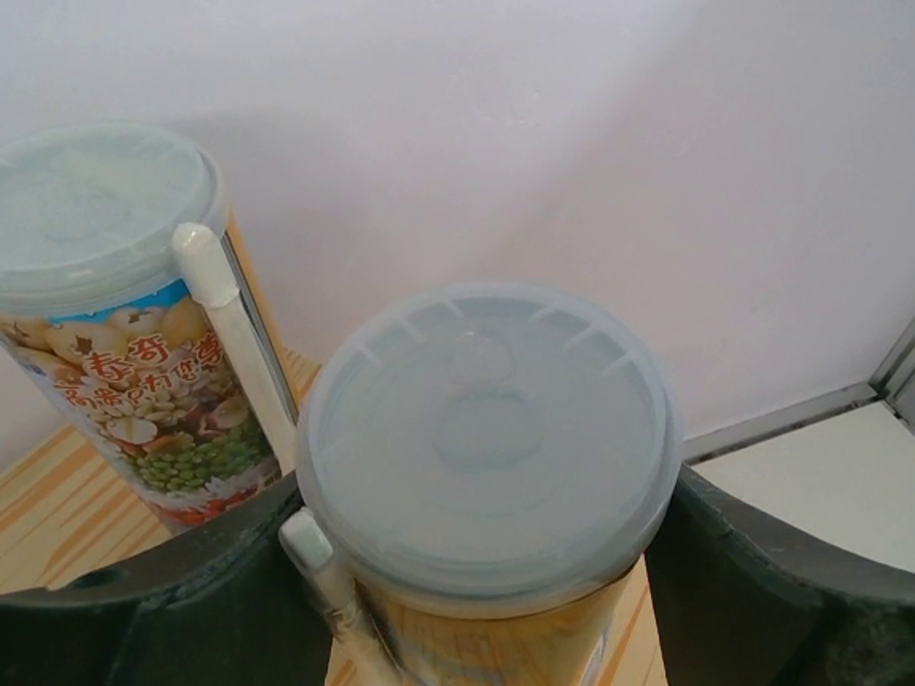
- For the blue colourful-labelled can located at 138,371 and the grey translucent lid located at 490,446, whose distance to the camera is larger?
[A] the grey translucent lid [B] the blue colourful-labelled can
- B
- Jaw opening for the grey translucent lid located at 490,446?
[A] 0.03 metres [B] 0.01 metres [C] 0.06 metres [D] 0.02 metres
- C
- How far is the blue colourful-labelled can located at 138,371 to the grey translucent lid located at 490,446?
[A] 0.10 metres [B] 0.20 metres [C] 0.05 metres
- A
